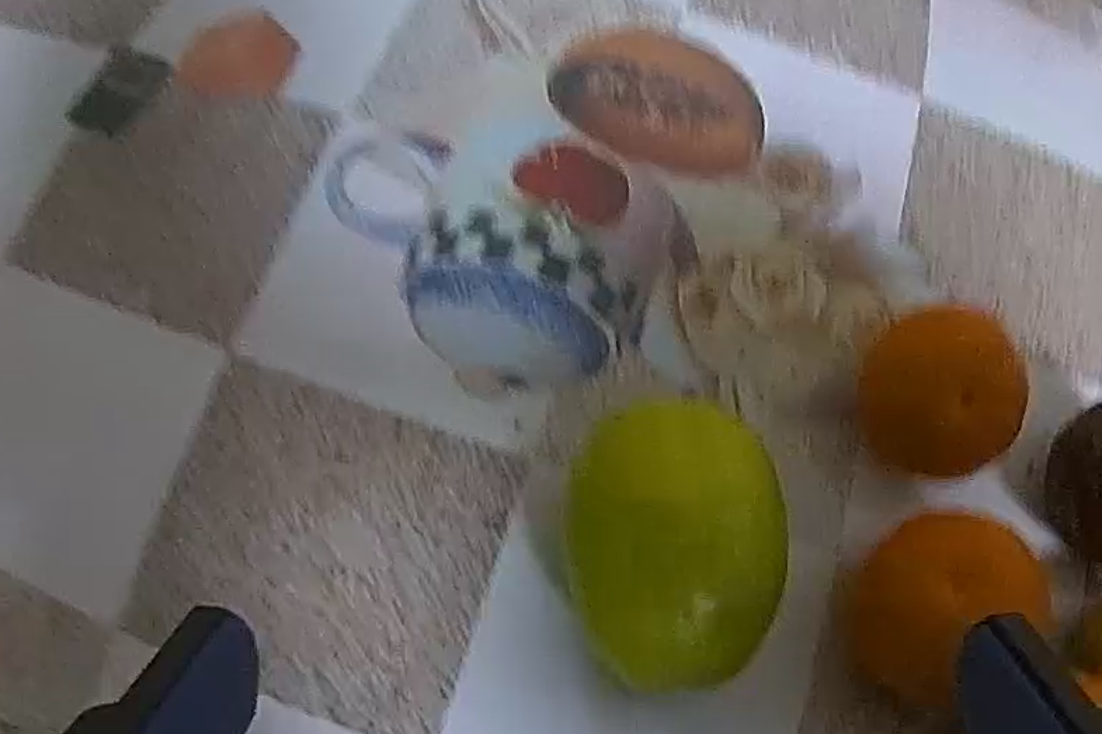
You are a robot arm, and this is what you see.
How wide is the green fruit seen at 675,525, so I know how far to open the claw? No need to be exact. Reply in plain English.
Roughly 4 centimetres.
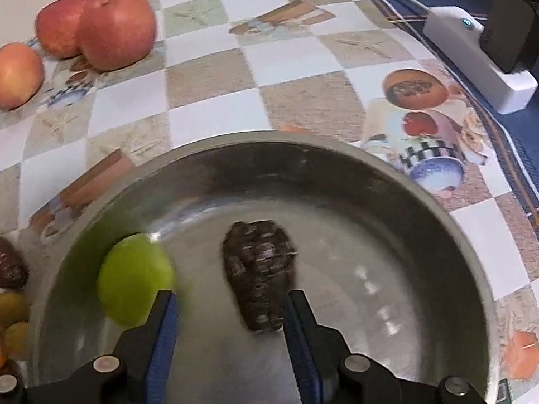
How wide is the dark wrinkled avocado seen at 258,251, so I know how far to open the claw? No need to be exact. Reply in plain English.
Roughly 3 centimetres.
